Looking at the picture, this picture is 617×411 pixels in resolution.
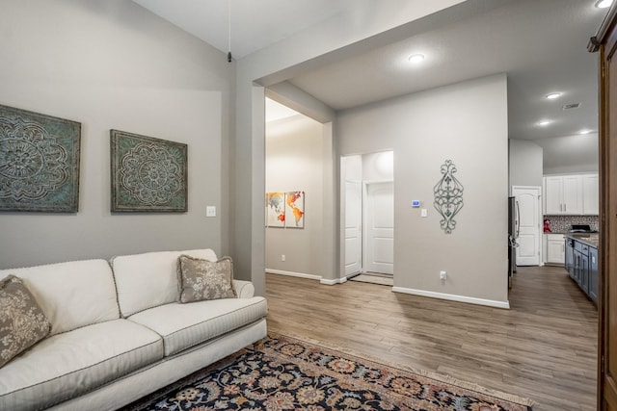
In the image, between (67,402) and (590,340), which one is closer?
(67,402)

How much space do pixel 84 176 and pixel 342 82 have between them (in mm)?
3323

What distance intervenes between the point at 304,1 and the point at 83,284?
3012mm

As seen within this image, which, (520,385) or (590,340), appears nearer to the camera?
(520,385)

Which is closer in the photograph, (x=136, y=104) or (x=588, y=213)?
(x=136, y=104)

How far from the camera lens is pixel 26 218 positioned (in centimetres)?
225

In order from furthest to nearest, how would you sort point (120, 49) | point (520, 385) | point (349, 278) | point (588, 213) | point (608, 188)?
1. point (588, 213)
2. point (349, 278)
3. point (120, 49)
4. point (520, 385)
5. point (608, 188)

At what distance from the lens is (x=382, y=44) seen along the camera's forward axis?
295cm

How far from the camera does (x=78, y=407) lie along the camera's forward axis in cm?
164

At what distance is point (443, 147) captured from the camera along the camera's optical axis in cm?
446

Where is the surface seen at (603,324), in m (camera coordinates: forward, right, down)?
(1.52, 1.45, 0.59)

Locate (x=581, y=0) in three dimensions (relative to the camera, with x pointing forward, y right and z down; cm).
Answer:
(270, 240, -180)

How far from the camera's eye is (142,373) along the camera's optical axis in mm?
1912

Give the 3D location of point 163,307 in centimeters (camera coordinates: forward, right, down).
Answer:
(252, -119, 84)

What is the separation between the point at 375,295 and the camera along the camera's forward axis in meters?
4.64

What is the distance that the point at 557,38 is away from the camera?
327cm

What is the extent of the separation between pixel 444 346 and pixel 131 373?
8.41ft

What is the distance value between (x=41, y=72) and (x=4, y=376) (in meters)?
2.11

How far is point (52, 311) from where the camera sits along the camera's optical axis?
80.0 inches

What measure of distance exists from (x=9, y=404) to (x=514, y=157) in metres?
8.89

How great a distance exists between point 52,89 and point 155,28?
1.21 meters

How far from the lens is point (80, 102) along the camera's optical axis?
8.39ft

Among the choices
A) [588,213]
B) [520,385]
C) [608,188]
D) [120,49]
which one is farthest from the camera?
[588,213]
